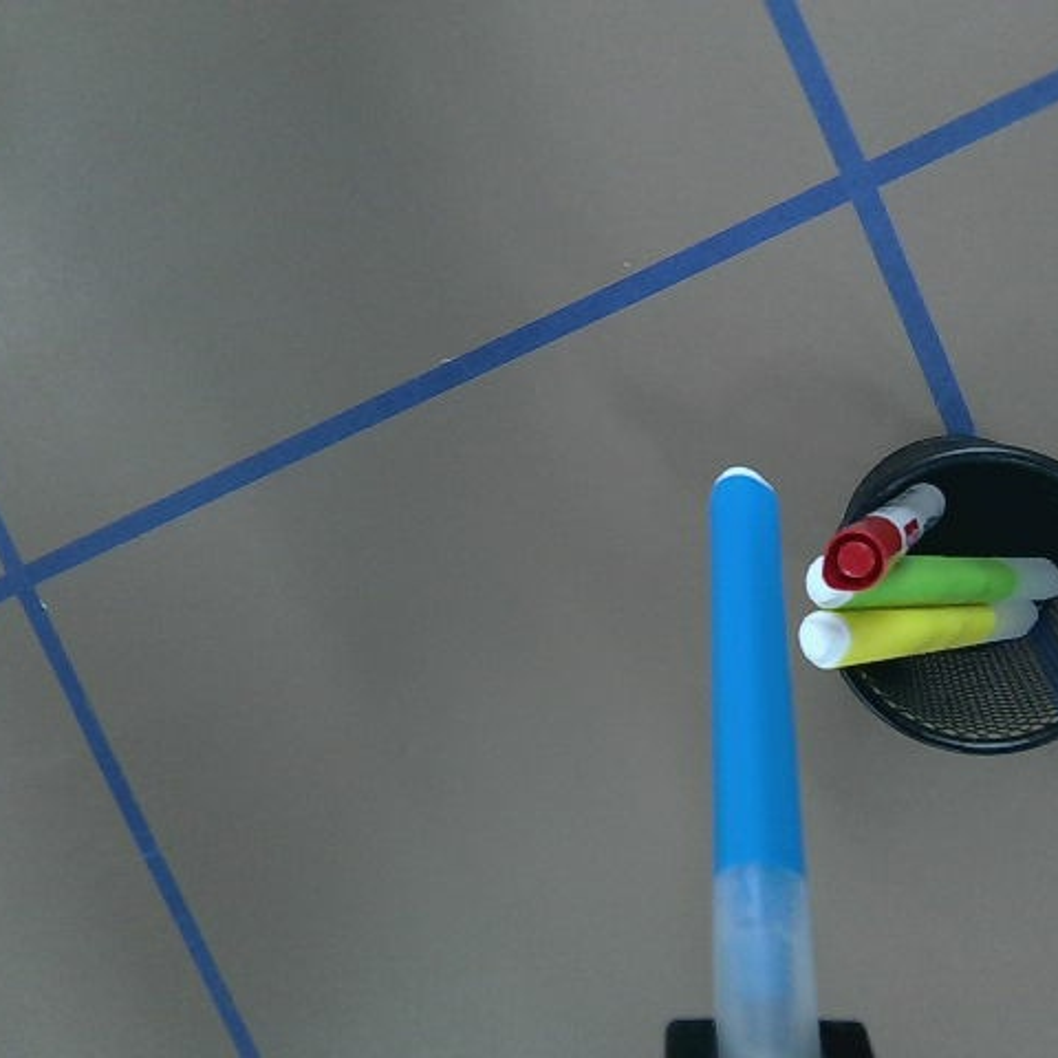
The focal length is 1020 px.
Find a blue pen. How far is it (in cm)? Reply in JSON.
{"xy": [768, 1008], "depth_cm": 14.5}
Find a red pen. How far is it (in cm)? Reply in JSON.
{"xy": [865, 549], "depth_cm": 24.6}
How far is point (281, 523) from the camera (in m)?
0.428
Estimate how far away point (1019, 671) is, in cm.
35.0
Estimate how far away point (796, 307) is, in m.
0.379
